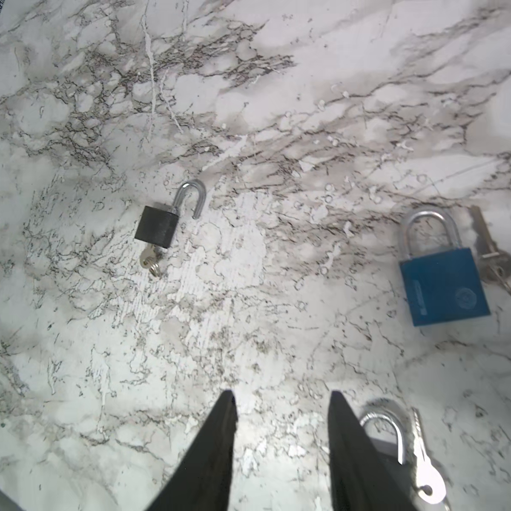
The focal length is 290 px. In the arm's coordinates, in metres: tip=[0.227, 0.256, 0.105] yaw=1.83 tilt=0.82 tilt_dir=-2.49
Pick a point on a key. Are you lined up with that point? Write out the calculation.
Key: at (430, 485)
Where the gripper would land if it went straight down: (336, 371)
Offset right in the image ≈ 0.046 m
Offset up in the image ≈ -0.049 m
Image right, in the arm's axes = (cos(yaw), sin(yaw)) = (cos(1.83), sin(1.83)) = (-0.256, 0.967)
Image up, in the arm's axes = (-sin(yaw), cos(yaw)) = (-0.967, -0.256)
Move = offset right × image right + offset up × image up = 0.046 × (-0.256, 0.967) + (-0.049) × (-0.967, -0.256) = (0.036, 0.057) m
Goal = tip + move = (0.227, 0.256) + (0.036, 0.057) = (0.263, 0.313) m
Length of the move = √(0.036² + 0.057²) = 0.067 m
Lined up (within 0.02 m)? 0.067 ≥ 0.02, so no
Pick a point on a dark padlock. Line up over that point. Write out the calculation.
Dark padlock: at (157, 222)
Where the gripper would land if it went straight down: (336, 371)
Offset right in the image ≈ -0.139 m
Offset up in the image ≈ 0.106 m
Image right, in the arm's axes = (cos(yaw), sin(yaw)) = (cos(1.83), sin(1.83)) = (-0.256, 0.967)
Image up, in the arm's axes = (-sin(yaw), cos(yaw)) = (-0.967, -0.256)
Move = offset right × image right + offset up × image up = -0.139 × (-0.256, 0.967) + 0.106 × (-0.967, -0.256) = (-0.067, -0.162) m
Goal = tip + move = (0.227, 0.256) + (-0.067, -0.162) = (0.160, 0.094) m
Length of the move = √((-0.067)² + (-0.162)²) = 0.175 m
Lined up before moving (within 0.02 m)? 0.175 ≥ 0.02, so no
